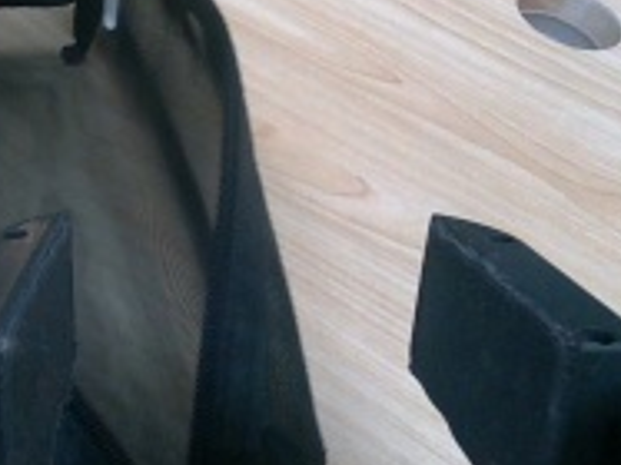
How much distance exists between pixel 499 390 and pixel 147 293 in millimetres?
145

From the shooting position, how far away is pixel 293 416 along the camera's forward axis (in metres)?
0.135

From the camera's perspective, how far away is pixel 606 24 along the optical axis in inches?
14.76

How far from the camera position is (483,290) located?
91mm

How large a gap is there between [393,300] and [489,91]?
0.123 m

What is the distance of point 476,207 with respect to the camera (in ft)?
0.904

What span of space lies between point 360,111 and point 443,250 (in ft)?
0.650

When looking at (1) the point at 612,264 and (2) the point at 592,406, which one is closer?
(2) the point at 592,406

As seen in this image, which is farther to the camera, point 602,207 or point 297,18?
point 297,18

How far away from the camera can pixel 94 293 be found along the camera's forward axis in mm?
210

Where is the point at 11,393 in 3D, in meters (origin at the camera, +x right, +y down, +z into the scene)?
(-0.030, 0.016, 0.069)

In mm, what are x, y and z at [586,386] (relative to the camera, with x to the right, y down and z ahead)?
(27, 15, 77)

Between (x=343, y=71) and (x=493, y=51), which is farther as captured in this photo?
(x=493, y=51)

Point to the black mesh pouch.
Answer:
[104,224]

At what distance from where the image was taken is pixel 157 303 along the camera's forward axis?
0.213 meters

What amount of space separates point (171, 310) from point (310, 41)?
5.88 inches

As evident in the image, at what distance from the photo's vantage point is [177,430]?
192mm

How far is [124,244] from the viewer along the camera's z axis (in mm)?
224
